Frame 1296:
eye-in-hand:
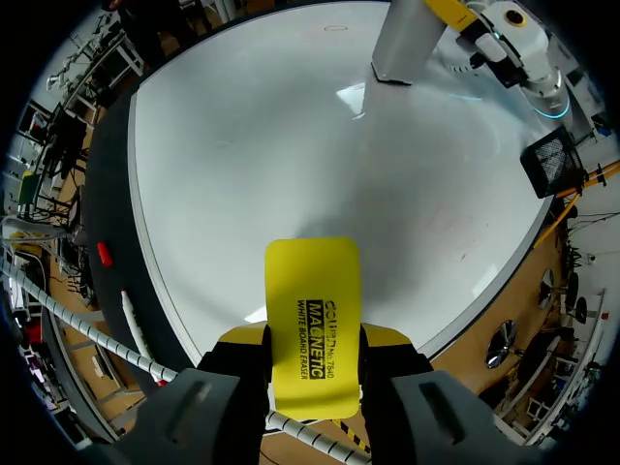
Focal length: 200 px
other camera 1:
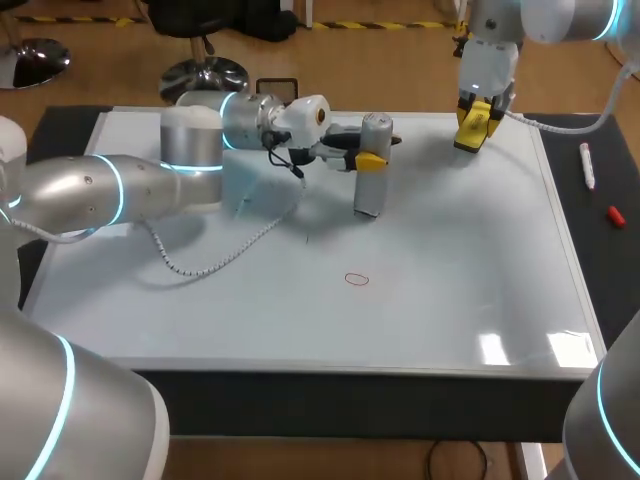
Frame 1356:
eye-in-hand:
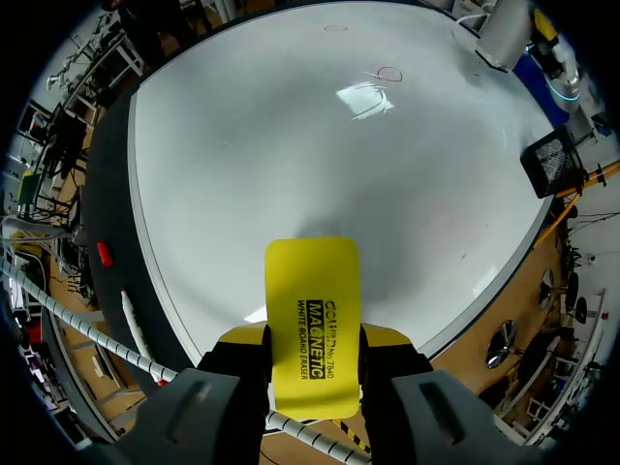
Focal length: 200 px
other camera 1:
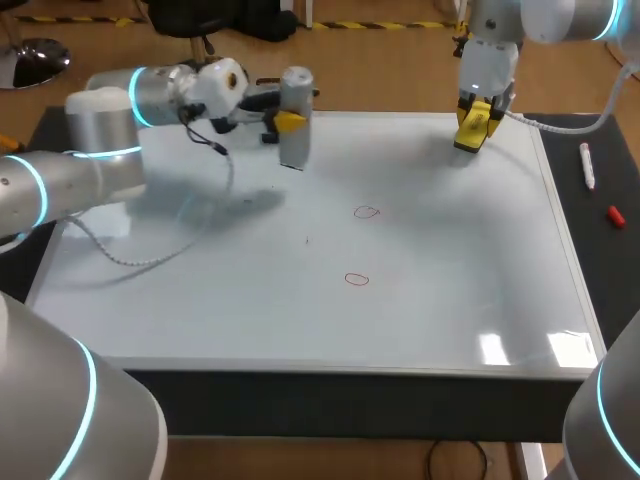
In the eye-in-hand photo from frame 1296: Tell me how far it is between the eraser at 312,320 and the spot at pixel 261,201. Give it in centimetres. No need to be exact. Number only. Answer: 11
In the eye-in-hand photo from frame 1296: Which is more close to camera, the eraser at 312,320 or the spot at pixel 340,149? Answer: eraser at 312,320
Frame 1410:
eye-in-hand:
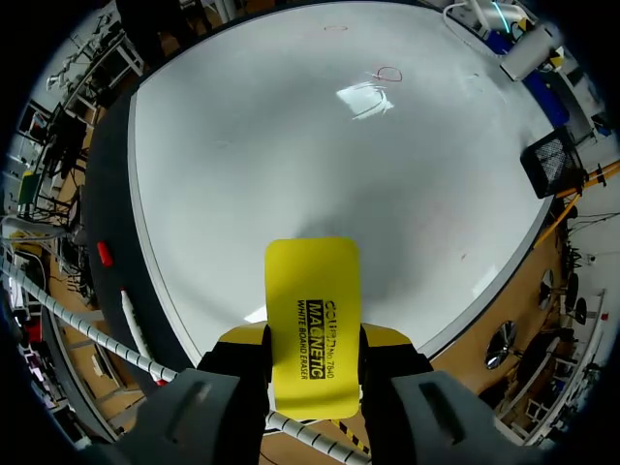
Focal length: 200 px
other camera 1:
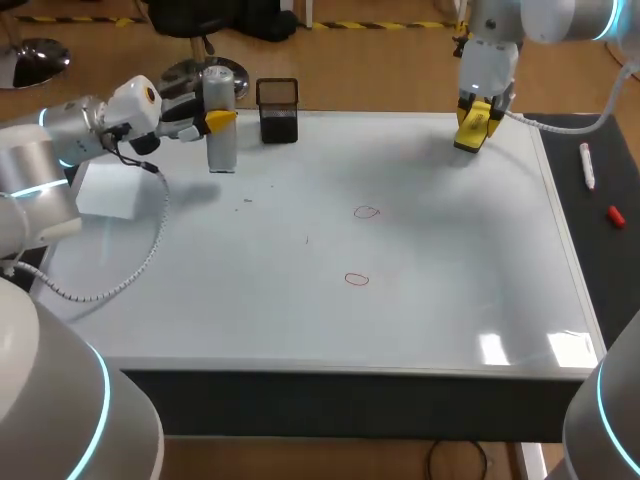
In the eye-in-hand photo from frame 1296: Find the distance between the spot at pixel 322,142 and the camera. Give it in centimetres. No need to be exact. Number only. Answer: 17
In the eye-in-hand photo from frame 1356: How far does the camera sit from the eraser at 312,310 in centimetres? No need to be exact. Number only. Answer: 9
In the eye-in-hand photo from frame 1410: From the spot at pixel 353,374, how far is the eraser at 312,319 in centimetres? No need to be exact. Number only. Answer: 4
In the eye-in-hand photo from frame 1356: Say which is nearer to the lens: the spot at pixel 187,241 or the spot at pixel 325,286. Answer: spot at pixel 325,286
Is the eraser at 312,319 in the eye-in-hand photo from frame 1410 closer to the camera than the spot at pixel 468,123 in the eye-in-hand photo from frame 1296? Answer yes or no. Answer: yes
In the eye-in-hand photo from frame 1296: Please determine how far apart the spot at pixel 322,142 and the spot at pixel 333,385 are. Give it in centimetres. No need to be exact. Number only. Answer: 18
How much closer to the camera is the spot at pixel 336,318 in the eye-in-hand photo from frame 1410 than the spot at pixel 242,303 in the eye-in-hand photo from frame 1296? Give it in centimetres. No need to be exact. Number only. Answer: 6
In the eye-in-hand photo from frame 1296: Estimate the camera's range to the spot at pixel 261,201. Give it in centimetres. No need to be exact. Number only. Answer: 16
